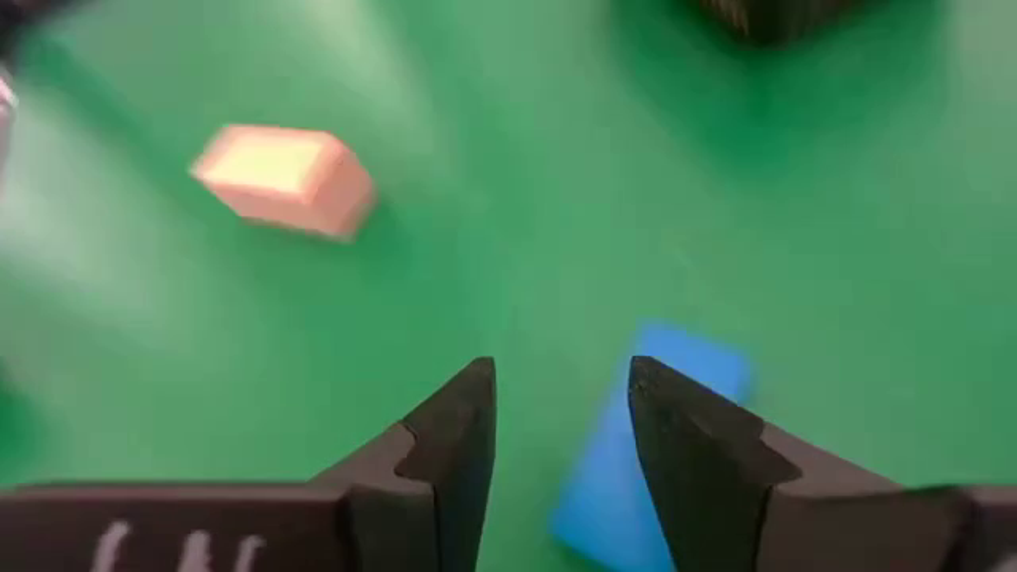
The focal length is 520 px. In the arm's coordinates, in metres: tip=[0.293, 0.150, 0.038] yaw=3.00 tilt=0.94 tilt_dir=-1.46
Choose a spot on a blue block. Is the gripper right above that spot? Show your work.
Blue block: pixel (606, 523)
Going straight down, the gripper lands at: (591, 417)
Offset right in the image ~ 0.002 m
Offset up in the image ~ -0.027 m
Image right, in the arm's axes = (cos(yaw), sin(yaw)) = (cos(3.00), sin(3.00)) = (-0.990, 0.141)
Image up, in the arm's axes = (-sin(yaw), cos(yaw)) = (-0.141, -0.990)
Move = offset right * image right + offset up * image up = 0.002 * (-0.990, 0.141) + (-0.027) * (-0.141, -0.990) = (0.002, 0.027) m
Target = tip + move = (0.293, 0.150) + (0.002, 0.027) = (0.295, 0.177) m
Distance to move = sqrt(0.002**2 + 0.027**2) = 0.027 m
Lined up (within 0.02 m)? 0.027 >= 0.02, so no
